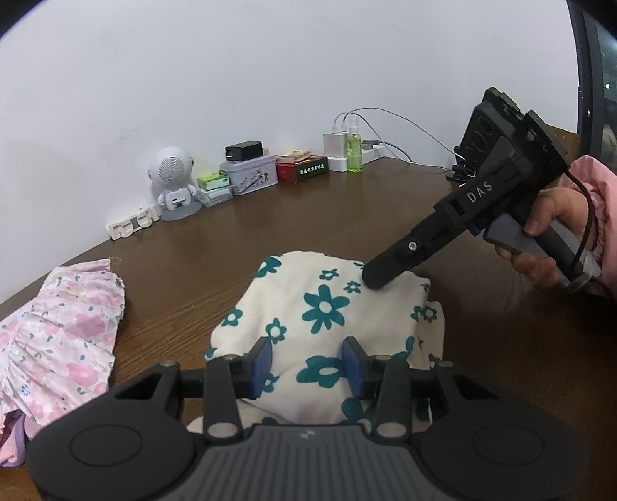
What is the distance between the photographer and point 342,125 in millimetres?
593

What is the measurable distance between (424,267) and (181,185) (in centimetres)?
43.5

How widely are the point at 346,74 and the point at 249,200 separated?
0.477m

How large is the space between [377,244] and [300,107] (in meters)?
0.475

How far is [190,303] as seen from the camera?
0.277 m

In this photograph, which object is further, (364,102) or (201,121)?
(364,102)

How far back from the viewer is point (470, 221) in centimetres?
16.4

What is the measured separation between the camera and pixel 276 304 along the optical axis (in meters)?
0.174

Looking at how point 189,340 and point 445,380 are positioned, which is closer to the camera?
point 445,380

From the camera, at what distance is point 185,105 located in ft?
1.498

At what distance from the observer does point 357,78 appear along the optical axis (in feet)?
2.156

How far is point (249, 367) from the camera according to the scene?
10.9cm

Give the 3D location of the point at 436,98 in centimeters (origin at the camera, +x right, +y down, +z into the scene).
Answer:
(50.8, -71.6, 89.9)

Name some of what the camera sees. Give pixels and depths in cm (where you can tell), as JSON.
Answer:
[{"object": "pink floral dress", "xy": [54, 328]}, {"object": "brown wooden table", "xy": [239, 239], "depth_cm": 38.4}, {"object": "green bottle", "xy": [353, 150], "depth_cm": 59.2}, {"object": "white robot speaker", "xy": [173, 185], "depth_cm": 46.3}]

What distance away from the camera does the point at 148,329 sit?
0.811 ft

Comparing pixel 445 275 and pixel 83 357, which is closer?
pixel 83 357

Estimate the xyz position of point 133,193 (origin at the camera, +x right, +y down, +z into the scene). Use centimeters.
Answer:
(-34.0, -16.5, 46.8)

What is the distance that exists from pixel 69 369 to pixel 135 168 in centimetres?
42.5
